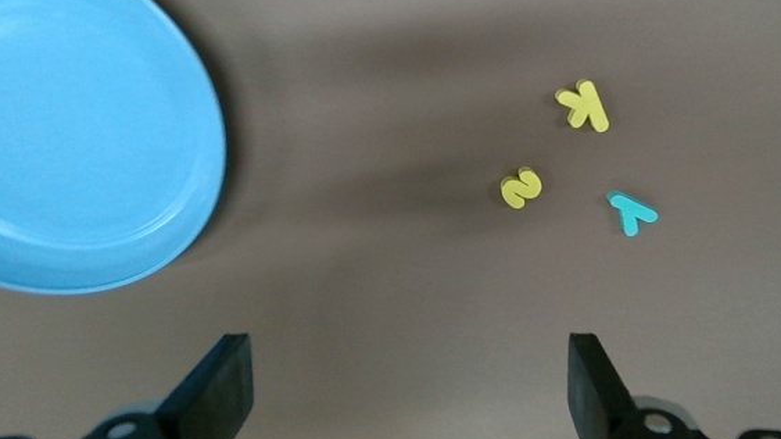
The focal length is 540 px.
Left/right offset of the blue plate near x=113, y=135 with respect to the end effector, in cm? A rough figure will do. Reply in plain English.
Lining my fingers up with the blue plate near x=113, y=135 takes a sideways move of 18 centimeters left.
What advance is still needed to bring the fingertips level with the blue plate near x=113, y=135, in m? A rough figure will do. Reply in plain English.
Looking down the gripper's axis, the fingertips are behind the blue plate near x=113, y=135 by 0.14 meters.
